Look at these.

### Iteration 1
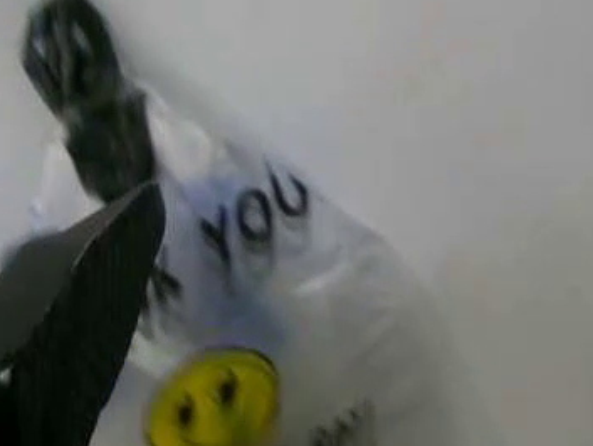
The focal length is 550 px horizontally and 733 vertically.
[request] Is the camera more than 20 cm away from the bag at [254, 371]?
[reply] yes

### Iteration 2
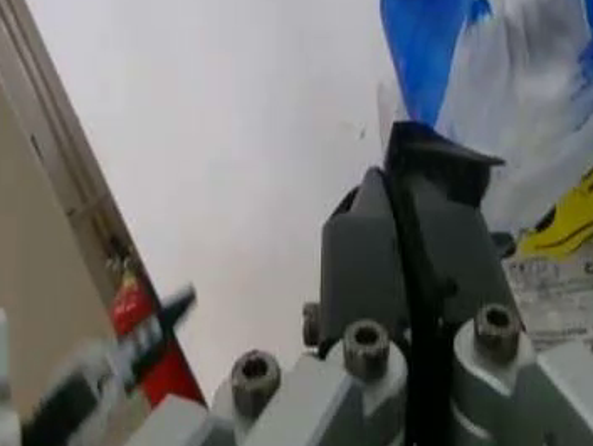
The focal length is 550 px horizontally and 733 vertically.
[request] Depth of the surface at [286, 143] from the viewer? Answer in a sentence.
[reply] As far as I can tell, the surface at [286, 143] is 66.5 cm from the camera.
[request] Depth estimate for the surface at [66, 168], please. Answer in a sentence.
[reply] From the viewpoint of this photo, the surface at [66, 168] is 347.9 cm away.
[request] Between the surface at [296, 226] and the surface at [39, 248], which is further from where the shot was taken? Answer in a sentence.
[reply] From the camera's viewpoint, the farther of the surface at [39, 248] and the surface at [296, 226] is the surface at [39, 248].
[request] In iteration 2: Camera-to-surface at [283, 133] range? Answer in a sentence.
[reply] In camera coordinates, the surface at [283, 133] has a depth of 66.3 cm.
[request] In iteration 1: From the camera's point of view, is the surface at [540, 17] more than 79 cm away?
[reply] no
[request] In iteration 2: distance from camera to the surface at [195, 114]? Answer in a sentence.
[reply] The surface at [195, 114] has a depth from the camera of 74.8 cm.
